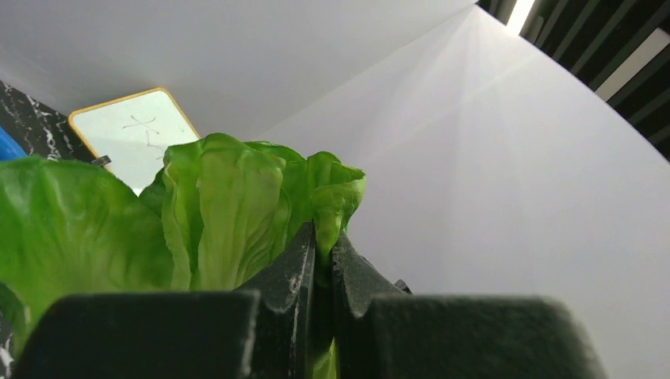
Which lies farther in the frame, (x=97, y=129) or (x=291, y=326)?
(x=97, y=129)

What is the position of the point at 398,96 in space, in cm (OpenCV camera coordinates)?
(16.6, -24.4, 90.2)

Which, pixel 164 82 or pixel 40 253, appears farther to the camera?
pixel 164 82

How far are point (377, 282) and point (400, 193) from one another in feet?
2.450

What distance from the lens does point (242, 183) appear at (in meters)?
0.161

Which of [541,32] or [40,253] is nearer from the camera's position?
[40,253]

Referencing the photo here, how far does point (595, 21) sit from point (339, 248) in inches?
112.64

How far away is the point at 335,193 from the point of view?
13.2 cm

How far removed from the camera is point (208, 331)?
0.033m

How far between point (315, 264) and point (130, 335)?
0.087 meters

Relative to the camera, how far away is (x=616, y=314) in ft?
2.201

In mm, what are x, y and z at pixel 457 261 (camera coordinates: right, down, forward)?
(268, 157, 751)

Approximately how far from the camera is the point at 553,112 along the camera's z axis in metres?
0.810

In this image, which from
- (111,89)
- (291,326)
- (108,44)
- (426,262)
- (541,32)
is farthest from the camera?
(541,32)

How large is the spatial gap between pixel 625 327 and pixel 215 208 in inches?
33.01

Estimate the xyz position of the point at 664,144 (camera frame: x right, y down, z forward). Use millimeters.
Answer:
(2067, -281, 2167)

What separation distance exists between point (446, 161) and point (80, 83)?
75.6 centimetres

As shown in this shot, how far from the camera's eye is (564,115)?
0.803 m

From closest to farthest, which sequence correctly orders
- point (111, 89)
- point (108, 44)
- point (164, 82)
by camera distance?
point (108, 44) < point (111, 89) < point (164, 82)

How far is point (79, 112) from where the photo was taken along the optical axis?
54.0cm

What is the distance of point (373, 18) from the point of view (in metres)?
0.816

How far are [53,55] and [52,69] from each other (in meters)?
0.025

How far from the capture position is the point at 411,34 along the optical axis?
93.3cm
